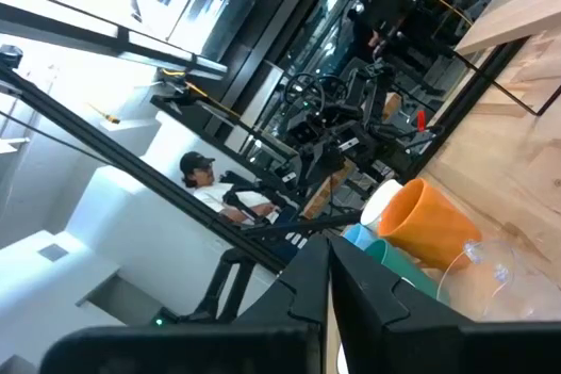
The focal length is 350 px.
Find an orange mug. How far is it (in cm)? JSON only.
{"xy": [426, 228], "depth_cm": 39.2}
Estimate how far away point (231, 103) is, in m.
3.71
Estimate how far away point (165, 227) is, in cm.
315.3
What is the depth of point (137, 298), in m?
3.22
